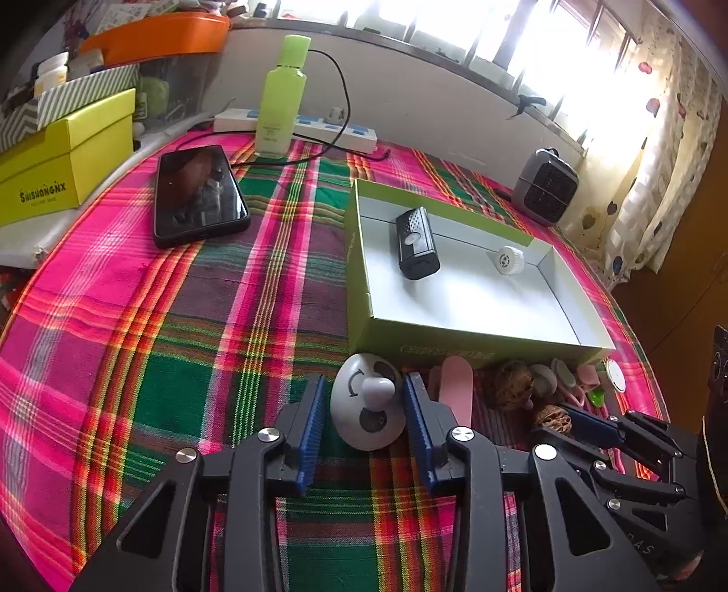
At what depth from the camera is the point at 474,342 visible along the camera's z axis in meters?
0.136

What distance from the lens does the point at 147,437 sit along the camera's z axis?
0.086 m

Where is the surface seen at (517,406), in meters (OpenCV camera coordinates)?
(0.088, 0.056, 0.137)

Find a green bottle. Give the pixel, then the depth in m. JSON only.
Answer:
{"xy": [280, 98], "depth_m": 0.230}

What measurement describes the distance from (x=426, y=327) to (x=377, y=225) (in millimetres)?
137

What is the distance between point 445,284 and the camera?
0.682 feet

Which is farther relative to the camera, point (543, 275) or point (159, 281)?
point (543, 275)

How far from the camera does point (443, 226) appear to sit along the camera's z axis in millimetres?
247

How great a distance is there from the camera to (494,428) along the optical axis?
0.139 meters

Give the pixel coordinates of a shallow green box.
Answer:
(364,255)

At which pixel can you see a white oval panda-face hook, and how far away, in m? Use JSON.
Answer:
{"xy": [369, 405], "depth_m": 0.107}

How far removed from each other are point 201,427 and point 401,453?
0.300 feet

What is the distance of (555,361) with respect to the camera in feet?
0.522

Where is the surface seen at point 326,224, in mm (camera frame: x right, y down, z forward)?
(-30, -67, 214)

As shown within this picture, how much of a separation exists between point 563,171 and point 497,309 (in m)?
0.373

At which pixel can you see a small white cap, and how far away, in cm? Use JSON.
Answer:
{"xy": [510, 260], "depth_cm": 23.5}

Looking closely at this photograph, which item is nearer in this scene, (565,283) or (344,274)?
(344,274)

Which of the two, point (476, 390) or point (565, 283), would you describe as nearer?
point (476, 390)

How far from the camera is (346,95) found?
437mm

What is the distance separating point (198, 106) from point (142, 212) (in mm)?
423

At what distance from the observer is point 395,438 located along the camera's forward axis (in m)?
0.111

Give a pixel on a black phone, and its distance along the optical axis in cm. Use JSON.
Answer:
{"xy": [198, 196], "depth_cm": 18.4}

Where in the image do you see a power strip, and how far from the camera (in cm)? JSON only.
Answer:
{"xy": [319, 128], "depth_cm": 34.1}
